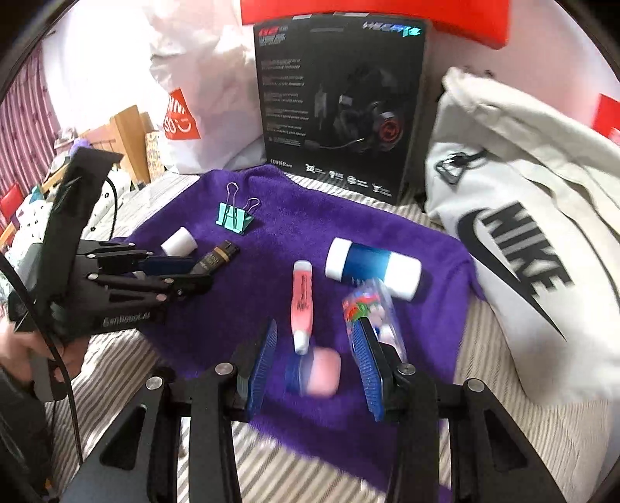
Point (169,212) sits 249 mm from the camera.
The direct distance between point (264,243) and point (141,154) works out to 778 mm.
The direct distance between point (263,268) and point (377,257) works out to 106 mm.
